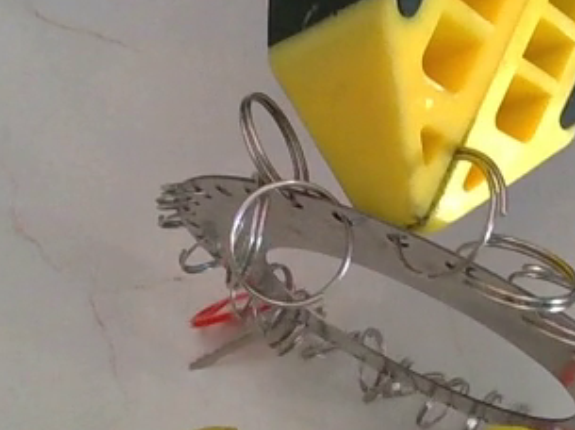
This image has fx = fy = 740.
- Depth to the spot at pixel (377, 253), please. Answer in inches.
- Around 5.3in.
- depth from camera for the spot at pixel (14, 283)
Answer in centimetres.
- Maybe 31.3cm.
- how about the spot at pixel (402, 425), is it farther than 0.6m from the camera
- no
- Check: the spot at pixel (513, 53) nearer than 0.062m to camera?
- no
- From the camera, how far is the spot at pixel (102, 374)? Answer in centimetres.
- Its depth is about 29.1cm.
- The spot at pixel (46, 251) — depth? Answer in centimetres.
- I'd say 31.9cm.
